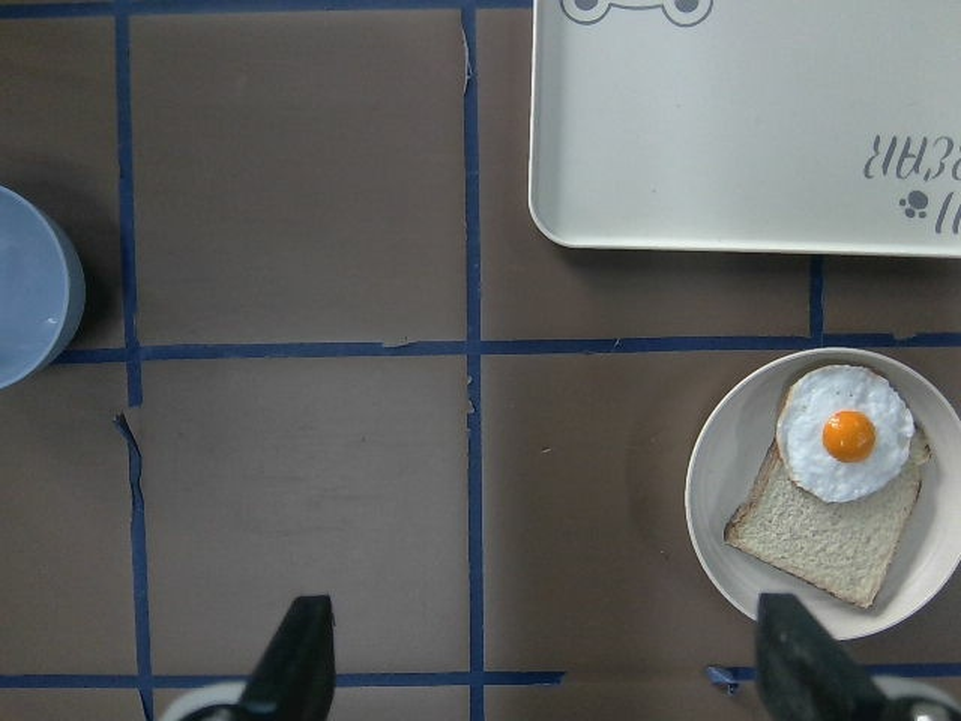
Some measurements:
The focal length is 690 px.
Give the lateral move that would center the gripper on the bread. right by 0.231 metres
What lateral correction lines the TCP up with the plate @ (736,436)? right by 0.164 metres
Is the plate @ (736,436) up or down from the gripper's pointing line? down
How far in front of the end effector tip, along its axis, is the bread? about 0.307 metres
